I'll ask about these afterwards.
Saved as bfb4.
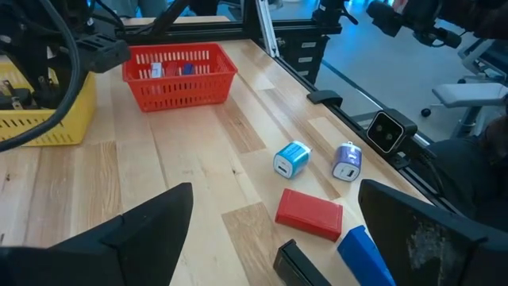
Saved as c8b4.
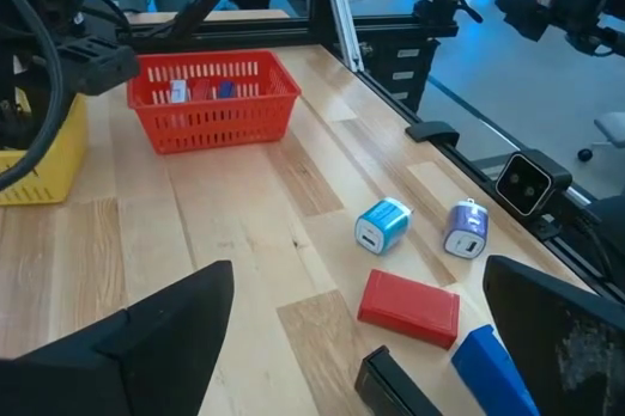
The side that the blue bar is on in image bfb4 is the right.
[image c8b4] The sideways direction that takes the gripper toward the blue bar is right.
